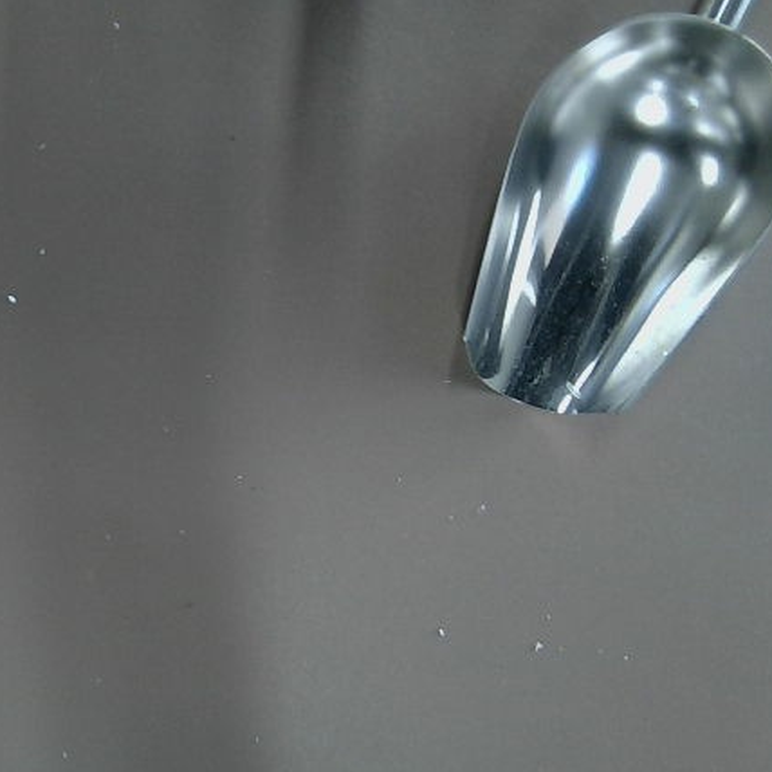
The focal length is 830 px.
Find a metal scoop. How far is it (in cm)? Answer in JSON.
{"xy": [628, 219], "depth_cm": 31.7}
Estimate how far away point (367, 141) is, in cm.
33.9
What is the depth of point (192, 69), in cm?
33.9
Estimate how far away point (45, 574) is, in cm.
35.5
